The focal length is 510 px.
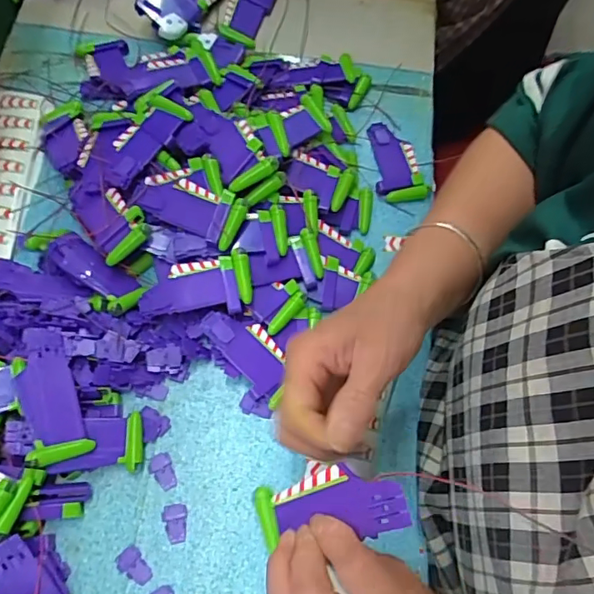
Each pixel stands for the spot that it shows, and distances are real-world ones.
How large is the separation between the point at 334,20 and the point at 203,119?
0.919ft

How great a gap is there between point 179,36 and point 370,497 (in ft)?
1.672

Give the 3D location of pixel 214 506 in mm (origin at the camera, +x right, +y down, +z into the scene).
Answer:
(-61, 155, 363)

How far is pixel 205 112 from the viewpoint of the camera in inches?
18.01

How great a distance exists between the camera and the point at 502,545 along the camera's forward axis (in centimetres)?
24.1

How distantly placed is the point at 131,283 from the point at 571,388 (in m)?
0.326

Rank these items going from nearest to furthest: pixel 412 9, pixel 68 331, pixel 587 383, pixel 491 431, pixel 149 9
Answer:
1. pixel 587 383
2. pixel 491 431
3. pixel 68 331
4. pixel 149 9
5. pixel 412 9

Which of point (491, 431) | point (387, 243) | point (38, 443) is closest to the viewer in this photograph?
point (491, 431)

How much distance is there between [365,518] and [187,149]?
0.331 m

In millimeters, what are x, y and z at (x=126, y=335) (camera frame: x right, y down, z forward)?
(-133, 31, 398)

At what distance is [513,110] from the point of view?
407mm

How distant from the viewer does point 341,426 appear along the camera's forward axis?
0.847 feet

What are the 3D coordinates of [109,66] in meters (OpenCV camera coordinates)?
(-0.184, -0.222, 0.529)

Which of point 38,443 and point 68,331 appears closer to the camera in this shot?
point 38,443

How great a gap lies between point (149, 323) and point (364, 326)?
199mm

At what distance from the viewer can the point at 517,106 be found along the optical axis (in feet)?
1.340

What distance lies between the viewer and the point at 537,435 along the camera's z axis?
0.810 ft

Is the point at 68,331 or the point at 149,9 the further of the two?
the point at 149,9

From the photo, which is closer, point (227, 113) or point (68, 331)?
point (68, 331)

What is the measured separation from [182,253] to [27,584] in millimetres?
255

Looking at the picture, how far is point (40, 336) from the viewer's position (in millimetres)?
374

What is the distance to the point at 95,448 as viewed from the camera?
1.175ft

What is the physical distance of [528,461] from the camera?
246mm
